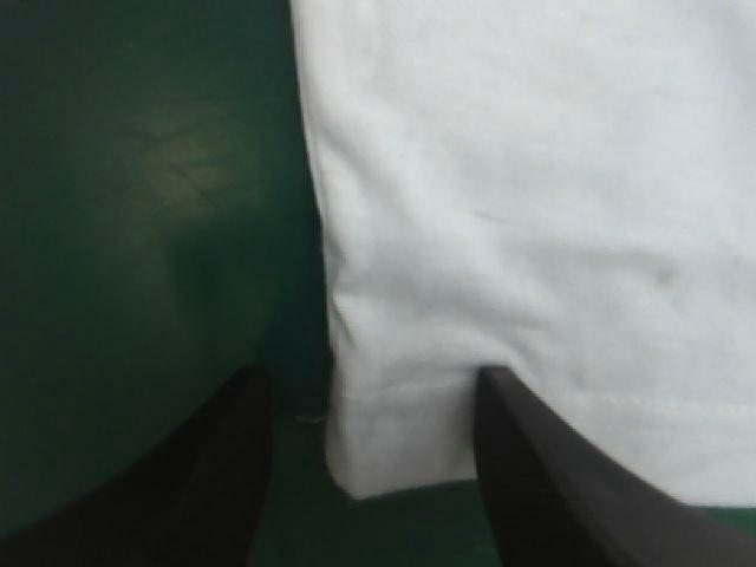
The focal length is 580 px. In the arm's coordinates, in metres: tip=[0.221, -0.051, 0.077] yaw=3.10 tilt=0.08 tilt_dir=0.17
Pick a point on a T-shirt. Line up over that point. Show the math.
T-shirt: at (390, 449)
Going straight down, the gripper lands at: (380, 407)
Error right in the image ≈ 0.002 m
Error up in the image ≈ -0.011 m
Image right, in the arm's axes = (cos(yaw), sin(yaw)) = (cos(3.10), sin(3.10)) = (-0.999, 0.042)
Image up, in the arm's axes = (-sin(yaw), cos(yaw)) = (-0.042, -0.999)
Move = error right × image right + error up × image up = 0.002 × (-0.999, 0.042) + (-0.011) × (-0.042, -0.999) = (-0.002, 0.011) m
Target = tip + move = (0.221, -0.051) + (-0.002, 0.011) = (0.219, -0.040) m
Distance to move = √((-0.002)² + 0.011²) = 0.011 m
Lined up to begin with (within 0.02 m)? 0.011 < 0.02, so yes
